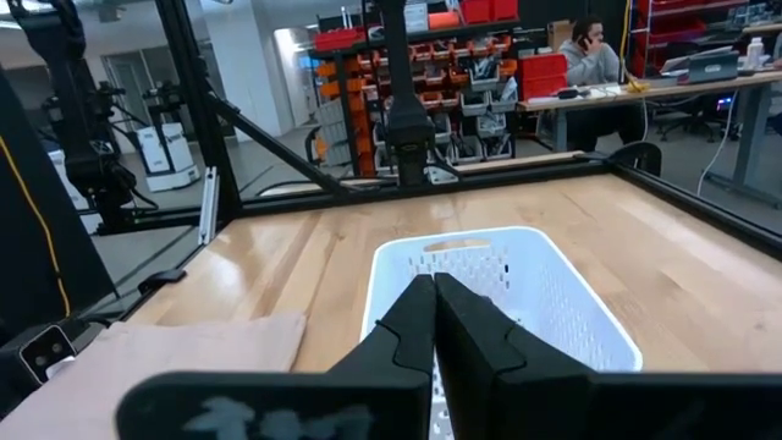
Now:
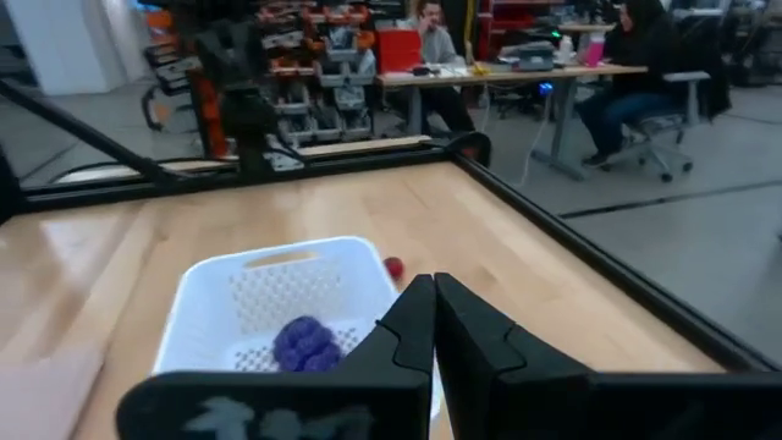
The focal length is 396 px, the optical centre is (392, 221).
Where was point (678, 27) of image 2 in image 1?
out of view
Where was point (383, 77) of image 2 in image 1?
[525, 103]
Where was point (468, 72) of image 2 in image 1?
[623, 91]
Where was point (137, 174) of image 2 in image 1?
[318, 188]
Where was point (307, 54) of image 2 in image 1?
[449, 87]
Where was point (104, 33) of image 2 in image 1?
[282, 88]
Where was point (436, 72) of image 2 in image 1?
[585, 94]
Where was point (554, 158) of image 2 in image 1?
[738, 182]
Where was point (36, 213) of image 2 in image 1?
[248, 217]
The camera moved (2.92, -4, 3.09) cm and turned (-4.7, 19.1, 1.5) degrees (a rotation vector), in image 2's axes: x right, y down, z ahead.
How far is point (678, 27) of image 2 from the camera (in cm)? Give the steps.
Match in image 1: out of view, so can't triangulate
Depth by eye ≈ 256.9 cm
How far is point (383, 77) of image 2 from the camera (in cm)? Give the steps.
Match in image 1: (525, 103)
Lens distortion: small
With the camera's turn undone = (525, 103) rotated by (4.7, -19.1, -1.5) degrees = (387, 72)
Parallax in y = 72 - 77 = -5 px, too small to triangulate
Depth by eye ≈ 228.0 cm
